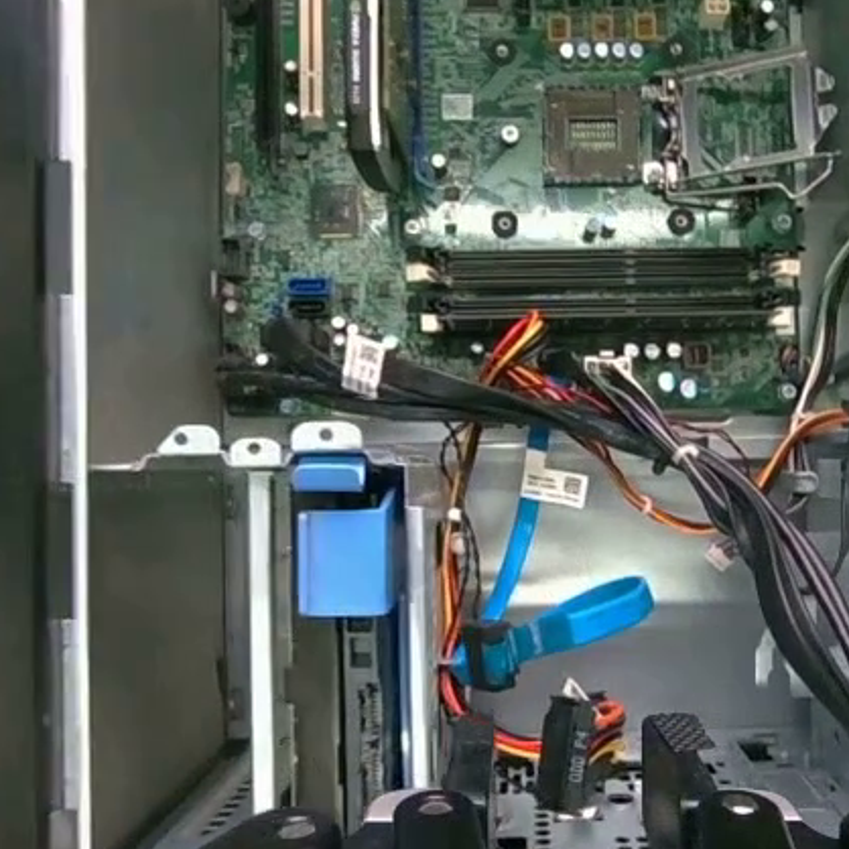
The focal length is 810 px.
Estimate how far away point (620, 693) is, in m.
0.354
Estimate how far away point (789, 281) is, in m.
0.340
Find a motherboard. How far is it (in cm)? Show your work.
Location: (478, 137)
Edges: (224, 168), (817, 179)
Apparent size = √((817 − 224)² + (179 − 168)²) = 593 px
Physical size ≈ 24.5 cm
Depth = focal length × physical size / apparent size = 810 × 24.5 / 593 = 33.5 cm
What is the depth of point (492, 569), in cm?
34.9
